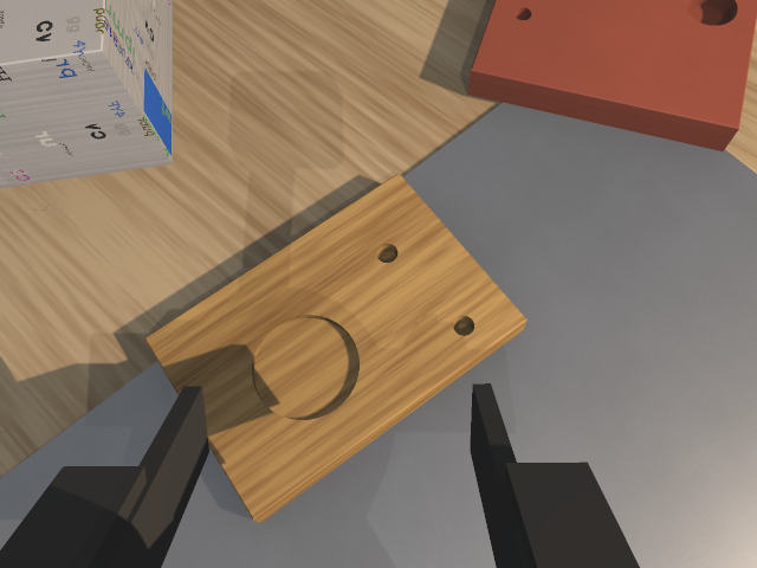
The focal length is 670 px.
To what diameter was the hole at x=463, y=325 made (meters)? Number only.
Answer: 0.007
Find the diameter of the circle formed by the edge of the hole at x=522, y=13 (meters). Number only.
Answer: 0.006
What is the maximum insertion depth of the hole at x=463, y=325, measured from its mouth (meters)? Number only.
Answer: 0.008
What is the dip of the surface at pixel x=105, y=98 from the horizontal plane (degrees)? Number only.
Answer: 90
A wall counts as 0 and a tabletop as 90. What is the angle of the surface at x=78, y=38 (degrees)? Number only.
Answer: 90
